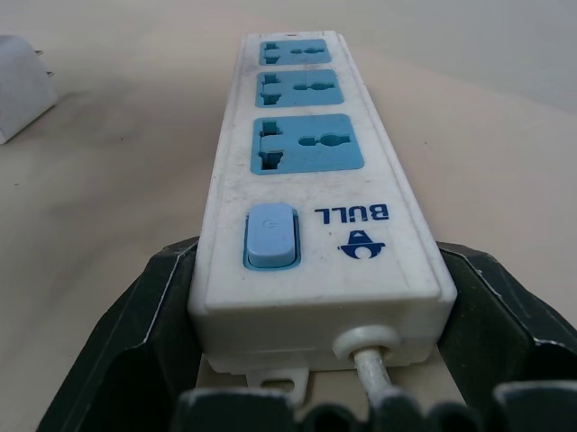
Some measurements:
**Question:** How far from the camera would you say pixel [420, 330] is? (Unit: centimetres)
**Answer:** 7.5 centimetres.

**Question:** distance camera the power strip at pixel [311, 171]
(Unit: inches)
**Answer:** 3.8 inches.

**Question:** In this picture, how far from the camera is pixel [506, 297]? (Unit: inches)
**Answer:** 2.5 inches.

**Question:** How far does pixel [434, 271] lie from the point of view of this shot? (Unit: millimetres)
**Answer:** 72 millimetres.

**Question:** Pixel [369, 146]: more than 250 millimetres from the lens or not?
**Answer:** No.

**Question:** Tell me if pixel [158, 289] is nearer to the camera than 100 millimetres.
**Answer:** Yes.

